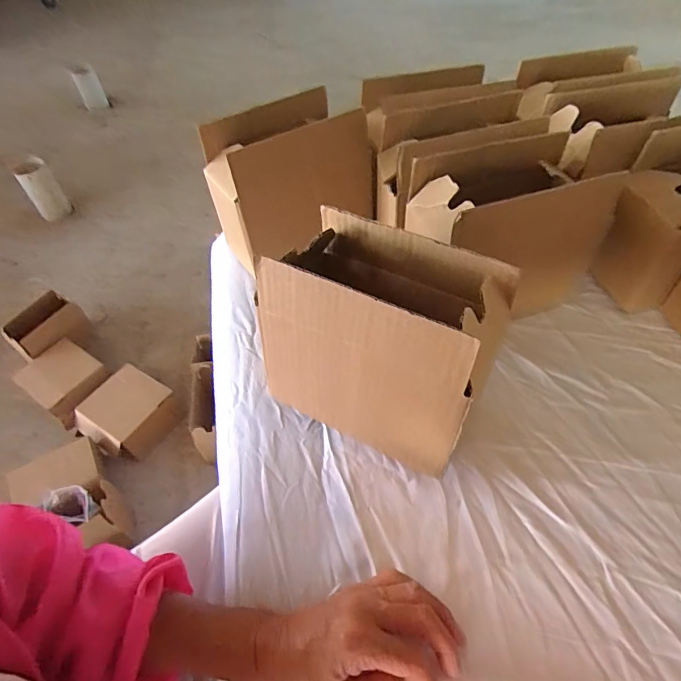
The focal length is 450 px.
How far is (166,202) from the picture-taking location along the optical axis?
1.860m

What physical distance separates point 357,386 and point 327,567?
14.3cm

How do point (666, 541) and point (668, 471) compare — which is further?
point (668, 471)

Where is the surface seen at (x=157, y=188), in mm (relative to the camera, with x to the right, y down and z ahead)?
(-781, -648, 1922)

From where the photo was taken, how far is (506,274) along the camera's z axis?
31.9cm

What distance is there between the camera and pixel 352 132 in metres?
0.488

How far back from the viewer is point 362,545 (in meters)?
0.355

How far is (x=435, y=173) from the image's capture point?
1.417ft

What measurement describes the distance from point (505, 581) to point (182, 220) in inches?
68.80

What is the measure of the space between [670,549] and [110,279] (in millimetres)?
1693

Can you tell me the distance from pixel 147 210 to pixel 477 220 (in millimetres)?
1772

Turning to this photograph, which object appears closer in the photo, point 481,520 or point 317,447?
point 481,520

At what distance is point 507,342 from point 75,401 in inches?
42.20

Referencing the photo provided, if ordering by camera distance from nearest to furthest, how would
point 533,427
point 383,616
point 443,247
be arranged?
point 383,616 → point 443,247 → point 533,427

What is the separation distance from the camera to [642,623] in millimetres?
312

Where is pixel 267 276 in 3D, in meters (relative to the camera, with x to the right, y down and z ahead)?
(-0.053, -0.046, 0.327)

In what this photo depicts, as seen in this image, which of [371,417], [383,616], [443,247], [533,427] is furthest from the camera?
[533,427]

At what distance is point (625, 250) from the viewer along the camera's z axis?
1.494 feet

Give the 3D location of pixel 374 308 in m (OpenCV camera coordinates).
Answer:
(0.021, -0.020, 0.286)

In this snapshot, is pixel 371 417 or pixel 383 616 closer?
pixel 383 616

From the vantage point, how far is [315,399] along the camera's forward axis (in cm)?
39.7

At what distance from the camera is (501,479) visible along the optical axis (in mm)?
379

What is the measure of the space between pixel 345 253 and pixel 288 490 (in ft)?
0.703
